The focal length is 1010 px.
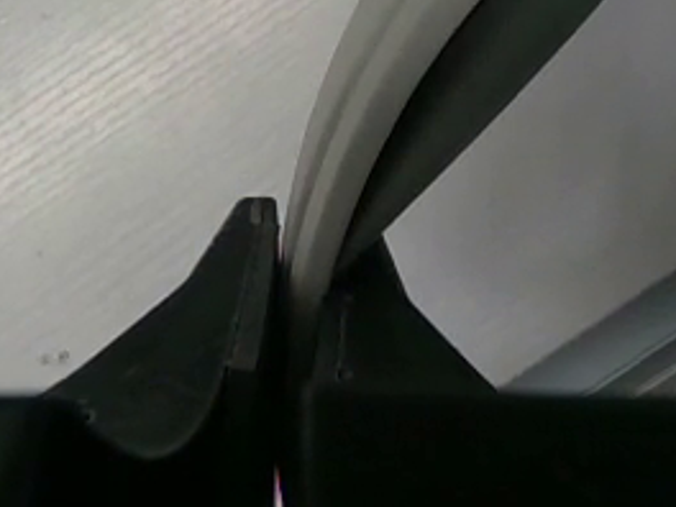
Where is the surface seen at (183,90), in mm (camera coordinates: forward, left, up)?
(283, 44, 46)

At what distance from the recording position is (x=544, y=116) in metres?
0.283

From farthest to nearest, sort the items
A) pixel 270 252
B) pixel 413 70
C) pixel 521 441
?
1. pixel 270 252
2. pixel 413 70
3. pixel 521 441

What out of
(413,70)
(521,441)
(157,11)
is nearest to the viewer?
(521,441)

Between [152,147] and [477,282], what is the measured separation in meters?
0.102

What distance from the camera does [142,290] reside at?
29.9cm

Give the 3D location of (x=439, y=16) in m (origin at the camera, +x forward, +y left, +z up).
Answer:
(0.101, -0.010, 0.024)

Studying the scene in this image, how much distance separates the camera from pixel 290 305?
0.113 meters

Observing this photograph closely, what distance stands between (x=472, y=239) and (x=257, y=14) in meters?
0.089

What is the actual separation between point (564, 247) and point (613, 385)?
4.5 centimetres

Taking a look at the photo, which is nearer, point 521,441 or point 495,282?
point 521,441

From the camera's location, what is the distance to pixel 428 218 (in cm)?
29.1

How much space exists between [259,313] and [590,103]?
0.200 metres

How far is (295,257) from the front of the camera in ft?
0.376

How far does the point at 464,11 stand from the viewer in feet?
0.331

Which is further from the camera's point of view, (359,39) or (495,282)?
(495,282)

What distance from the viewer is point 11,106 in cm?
28.6

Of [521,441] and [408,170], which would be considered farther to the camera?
[408,170]

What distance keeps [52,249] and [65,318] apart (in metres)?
0.021

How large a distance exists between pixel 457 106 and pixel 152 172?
0.638 feet

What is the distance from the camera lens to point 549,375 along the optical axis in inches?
11.92

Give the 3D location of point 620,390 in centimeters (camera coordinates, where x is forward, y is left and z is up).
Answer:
(30.3, -8.4, -4.0)

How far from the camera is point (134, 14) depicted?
27.8cm
